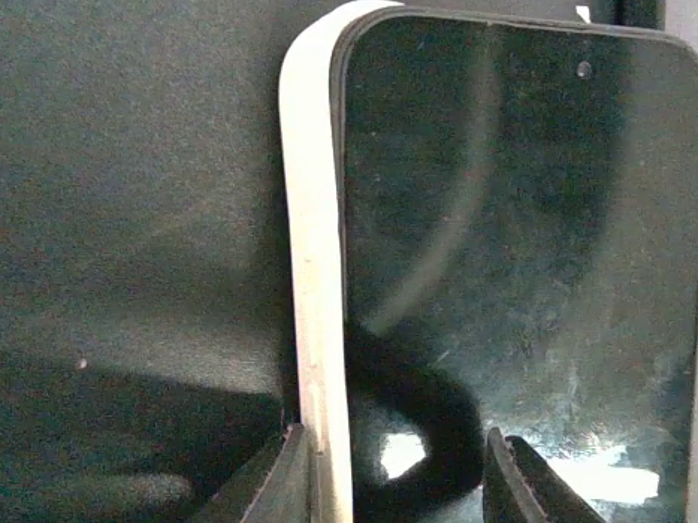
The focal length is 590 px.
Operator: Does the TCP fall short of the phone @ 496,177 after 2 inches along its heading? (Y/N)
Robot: N
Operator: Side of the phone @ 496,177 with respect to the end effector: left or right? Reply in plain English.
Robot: Compared with the jaws, the phone @ 496,177 is off to the right.
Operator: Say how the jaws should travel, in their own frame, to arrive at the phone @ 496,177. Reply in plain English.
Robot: In gripper coordinates, the offset from the fingertips to the phone @ 496,177 is 0.6 inches right, 1.7 inches up and 0.8 inches forward.
